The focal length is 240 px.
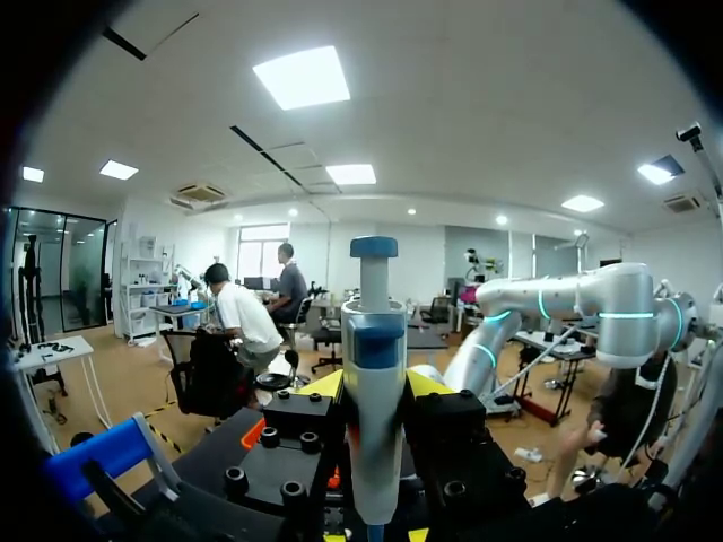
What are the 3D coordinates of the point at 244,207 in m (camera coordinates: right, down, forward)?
(-2.401, -1.411, 3.888)

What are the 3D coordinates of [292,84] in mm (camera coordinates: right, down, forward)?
(-565, -1391, 1178)

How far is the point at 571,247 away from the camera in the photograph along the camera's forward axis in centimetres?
486.6

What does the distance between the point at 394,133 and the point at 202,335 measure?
90.38 inches

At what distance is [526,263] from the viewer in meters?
5.124

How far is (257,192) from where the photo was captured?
3568 mm

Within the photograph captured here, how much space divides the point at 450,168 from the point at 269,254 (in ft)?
15.003

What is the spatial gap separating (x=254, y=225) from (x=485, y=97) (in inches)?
225.38

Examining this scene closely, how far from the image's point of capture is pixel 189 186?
2.808 metres

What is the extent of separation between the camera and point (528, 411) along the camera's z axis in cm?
178.2

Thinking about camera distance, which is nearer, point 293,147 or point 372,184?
point 293,147

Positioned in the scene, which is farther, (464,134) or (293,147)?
(293,147)

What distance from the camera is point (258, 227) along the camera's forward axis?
5.526 m

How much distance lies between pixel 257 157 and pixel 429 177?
2.273m

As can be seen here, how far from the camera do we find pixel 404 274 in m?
5.268

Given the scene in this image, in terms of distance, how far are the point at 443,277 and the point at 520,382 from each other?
122.56 inches

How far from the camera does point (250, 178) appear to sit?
2.958m

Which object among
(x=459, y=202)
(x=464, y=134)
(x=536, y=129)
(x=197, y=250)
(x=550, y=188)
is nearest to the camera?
(x=536, y=129)

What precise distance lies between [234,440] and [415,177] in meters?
3.377

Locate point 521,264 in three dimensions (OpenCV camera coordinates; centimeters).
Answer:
(369.4, -43.6, 514.2)

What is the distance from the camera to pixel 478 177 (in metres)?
2.806

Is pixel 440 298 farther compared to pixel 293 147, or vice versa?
pixel 440 298

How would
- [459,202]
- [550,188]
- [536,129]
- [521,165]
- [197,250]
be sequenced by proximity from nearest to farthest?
[536,129] < [521,165] < [550,188] < [459,202] < [197,250]
